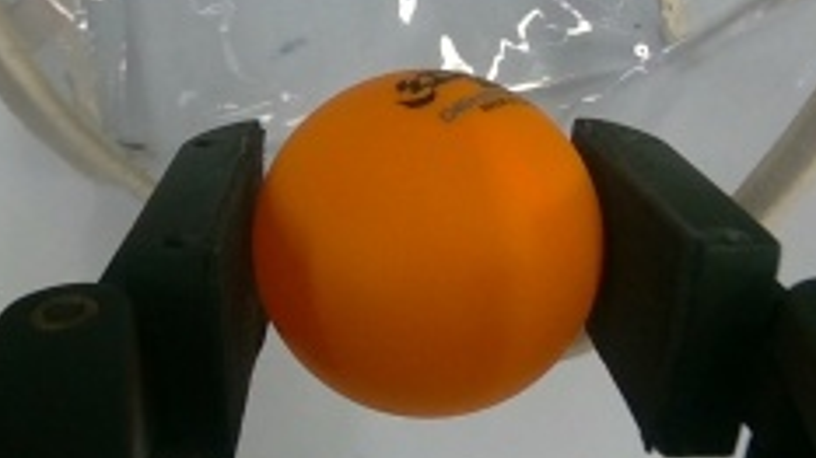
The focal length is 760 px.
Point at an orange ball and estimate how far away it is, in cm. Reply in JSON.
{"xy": [425, 242], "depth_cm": 8.5}
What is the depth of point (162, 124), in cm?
31.9
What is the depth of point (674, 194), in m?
0.084
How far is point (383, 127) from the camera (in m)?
0.093
